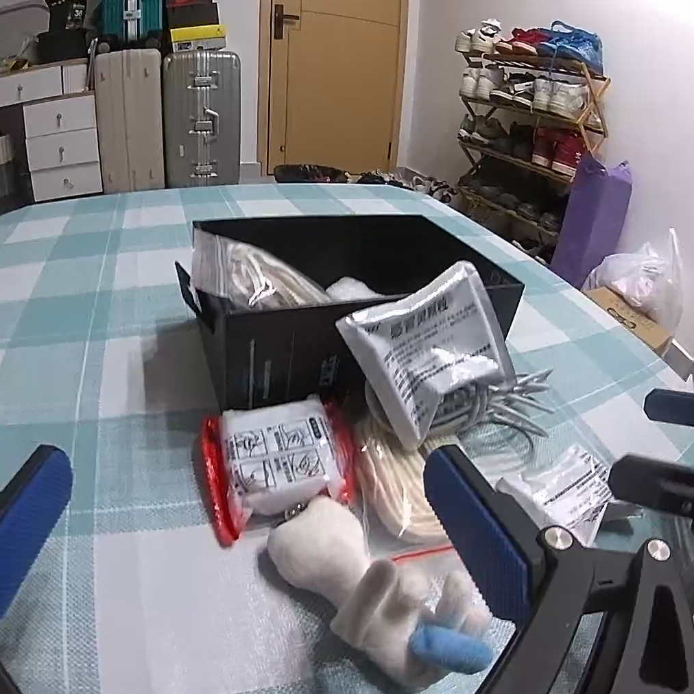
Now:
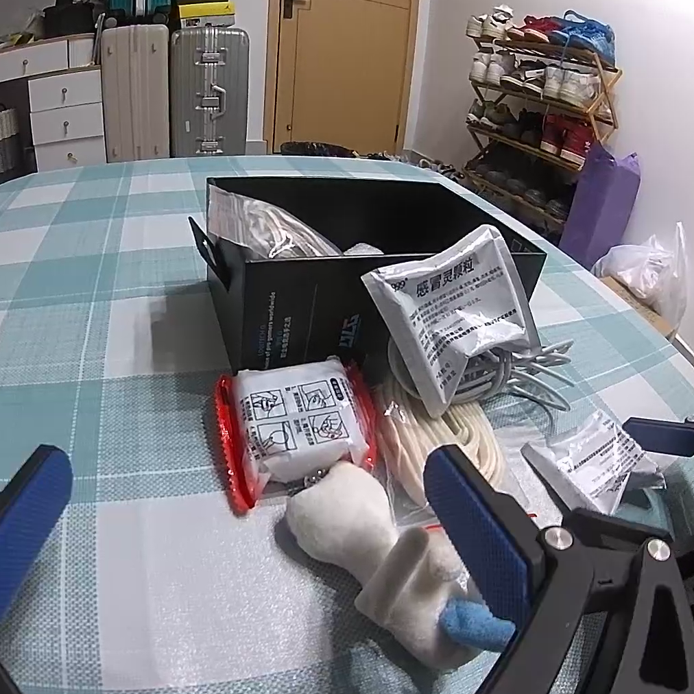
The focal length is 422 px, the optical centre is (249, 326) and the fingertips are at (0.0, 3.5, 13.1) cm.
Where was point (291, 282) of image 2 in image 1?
[269, 329]
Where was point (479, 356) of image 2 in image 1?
[454, 393]
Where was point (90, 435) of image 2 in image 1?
[88, 471]
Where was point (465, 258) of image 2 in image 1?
[439, 298]
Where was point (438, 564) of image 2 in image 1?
[405, 592]
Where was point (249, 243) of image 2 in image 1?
[230, 292]
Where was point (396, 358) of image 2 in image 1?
[371, 397]
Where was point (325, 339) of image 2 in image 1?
[305, 379]
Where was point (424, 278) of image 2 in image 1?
[398, 321]
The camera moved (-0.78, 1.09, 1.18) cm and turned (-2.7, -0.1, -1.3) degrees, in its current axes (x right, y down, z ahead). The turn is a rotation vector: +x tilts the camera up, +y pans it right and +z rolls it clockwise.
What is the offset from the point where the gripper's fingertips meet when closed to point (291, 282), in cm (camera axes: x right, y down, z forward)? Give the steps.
Same point in image 1: (269, 329)
Lens distortion: small
Corrected for the turn = (269, 329) rotated by (2.7, 0.1, 1.3) degrees = (270, 310)
Shift in y = 310 - 282 = 28 px
Pixels from centre = 310 - 326 = -16 px
Depth = (focal length * move down - pixels from centre * move ahead) / shift = (422 * 1.09 - (-16) * 1.18) / 28 = (459.98 - (-18.88)) / 28 = 478.86 / 28 = 17.1 cm
Right of the camera = (x - centre x) * depth / focal length = (291 - 249) * 17.1 / 422 = 1.7 cm
Down from the camera = (y - centre y) * depth / focal length = (282 - 326) * 17.1 / 422 = -1.8 cm
Offset = (right, down, depth) - fingertips = (1.7, -1.8, 17.1) - (0.0, 3.5, 13.1) = (1.7, -5.3, 4.0) cm
If I closed now, would that point be between the fingertips? no
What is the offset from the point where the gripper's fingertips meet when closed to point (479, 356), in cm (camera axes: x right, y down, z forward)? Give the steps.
Same point in image 1: (454, 393)
Lens distortion: too large to triangulate
Estimated depth ≈ 17.5 cm
Right of the camera ≈ 10.7 cm
Down from the camera ≈ 1.4 cm
Offset = (right, down, depth) - fingertips = (10.7, 1.4, 17.5) - (0.0, 3.5, 13.1) = (10.7, -2.1, 4.4) cm
If I closed now, would that point be between the fingertips? no
